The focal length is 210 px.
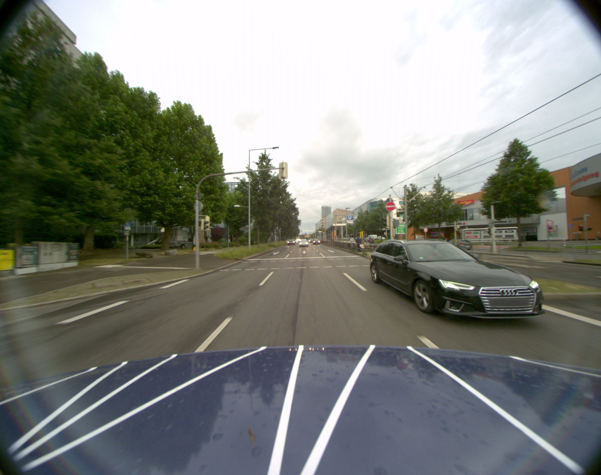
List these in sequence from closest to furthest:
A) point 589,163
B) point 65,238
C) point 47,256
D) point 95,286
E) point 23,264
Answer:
point 95,286, point 23,264, point 47,256, point 65,238, point 589,163

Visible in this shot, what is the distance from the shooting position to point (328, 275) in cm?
948

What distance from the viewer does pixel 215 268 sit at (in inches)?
514

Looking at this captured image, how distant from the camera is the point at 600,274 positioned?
9.15 meters

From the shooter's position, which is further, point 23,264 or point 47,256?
point 47,256

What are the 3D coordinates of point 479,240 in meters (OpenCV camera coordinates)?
(34.54, 0.16, 40.90)

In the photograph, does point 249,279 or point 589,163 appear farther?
point 589,163

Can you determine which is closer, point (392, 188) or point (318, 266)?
point (318, 266)

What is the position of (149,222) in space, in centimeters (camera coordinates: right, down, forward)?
(-1648, -191, 2282)

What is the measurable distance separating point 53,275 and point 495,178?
1672 inches

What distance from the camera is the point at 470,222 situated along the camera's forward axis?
59.6 meters

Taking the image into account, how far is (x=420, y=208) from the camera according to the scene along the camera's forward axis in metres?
49.5

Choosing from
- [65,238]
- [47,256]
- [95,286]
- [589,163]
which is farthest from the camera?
[589,163]

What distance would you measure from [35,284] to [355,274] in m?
12.9

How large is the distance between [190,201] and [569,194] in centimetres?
8016

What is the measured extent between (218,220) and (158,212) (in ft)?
33.1

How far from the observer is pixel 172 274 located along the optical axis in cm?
1064

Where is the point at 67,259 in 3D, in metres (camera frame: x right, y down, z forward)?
(-12.76, 1.05, 11.48)

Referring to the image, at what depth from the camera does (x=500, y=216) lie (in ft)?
93.3

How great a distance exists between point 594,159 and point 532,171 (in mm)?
26328

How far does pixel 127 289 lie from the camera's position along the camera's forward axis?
7.65 meters

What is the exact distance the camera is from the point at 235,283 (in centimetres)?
853

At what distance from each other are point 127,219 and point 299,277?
36.8 ft
